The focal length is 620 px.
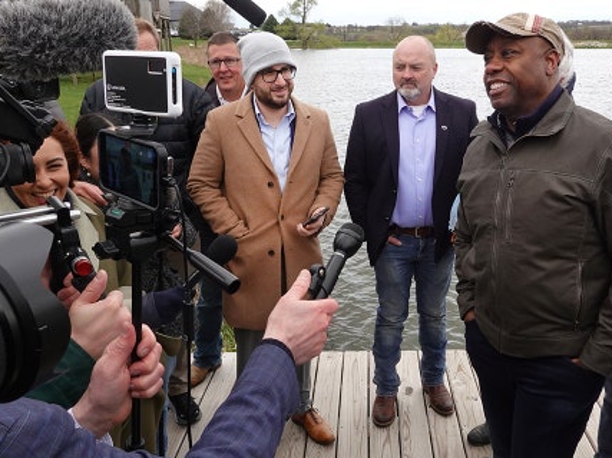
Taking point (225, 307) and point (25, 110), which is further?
point (225, 307)

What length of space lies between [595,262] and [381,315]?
58.2 inches

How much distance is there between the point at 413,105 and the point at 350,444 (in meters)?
1.75

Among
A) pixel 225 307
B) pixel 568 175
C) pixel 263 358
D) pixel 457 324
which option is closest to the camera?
pixel 263 358

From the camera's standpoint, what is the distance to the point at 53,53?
1.59 m

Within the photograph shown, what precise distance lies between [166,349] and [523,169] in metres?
1.29

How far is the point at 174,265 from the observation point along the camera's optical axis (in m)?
2.45

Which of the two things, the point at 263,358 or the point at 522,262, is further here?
the point at 522,262

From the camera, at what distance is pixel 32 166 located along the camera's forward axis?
4.75ft

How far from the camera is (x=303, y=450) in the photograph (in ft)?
9.97

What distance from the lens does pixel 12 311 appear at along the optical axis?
89 centimetres

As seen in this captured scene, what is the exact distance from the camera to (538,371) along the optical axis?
206 centimetres

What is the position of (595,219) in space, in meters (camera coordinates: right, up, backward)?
(0.93, 0.03, -1.94)

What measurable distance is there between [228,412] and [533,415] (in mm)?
1349

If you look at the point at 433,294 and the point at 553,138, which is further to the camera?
the point at 433,294

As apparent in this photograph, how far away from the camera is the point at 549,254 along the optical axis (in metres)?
1.97

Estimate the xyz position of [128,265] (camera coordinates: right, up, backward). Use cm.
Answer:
(-67, -14, -242)

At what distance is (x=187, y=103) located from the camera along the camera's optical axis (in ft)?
12.2

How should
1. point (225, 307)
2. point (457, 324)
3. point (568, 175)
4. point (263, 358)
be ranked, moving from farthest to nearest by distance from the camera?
1. point (457, 324)
2. point (225, 307)
3. point (568, 175)
4. point (263, 358)

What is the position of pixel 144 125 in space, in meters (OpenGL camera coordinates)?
(-0.40, 0.26, -1.60)

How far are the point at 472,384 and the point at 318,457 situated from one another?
1041mm

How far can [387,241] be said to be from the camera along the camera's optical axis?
3.20m

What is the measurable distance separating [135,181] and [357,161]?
1.91 m
